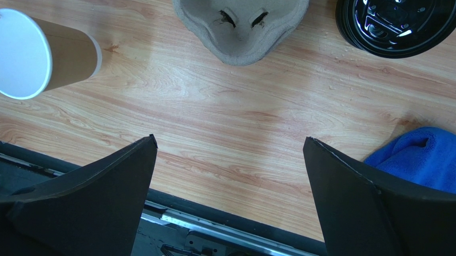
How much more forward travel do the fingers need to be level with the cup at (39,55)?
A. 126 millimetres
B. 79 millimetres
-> A. 126 millimetres
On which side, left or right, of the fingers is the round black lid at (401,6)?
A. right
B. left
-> A. right
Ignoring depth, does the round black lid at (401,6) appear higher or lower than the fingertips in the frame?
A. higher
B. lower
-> A. higher
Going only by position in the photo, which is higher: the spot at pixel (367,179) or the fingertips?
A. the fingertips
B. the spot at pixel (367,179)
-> A. the fingertips
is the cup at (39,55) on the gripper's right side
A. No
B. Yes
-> A. No
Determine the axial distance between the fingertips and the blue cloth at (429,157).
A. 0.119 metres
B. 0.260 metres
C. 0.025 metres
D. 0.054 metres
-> D. 0.054 metres
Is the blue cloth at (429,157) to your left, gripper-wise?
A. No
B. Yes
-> A. No
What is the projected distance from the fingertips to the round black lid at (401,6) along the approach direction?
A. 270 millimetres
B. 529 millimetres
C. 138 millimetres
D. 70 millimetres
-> C. 138 millimetres
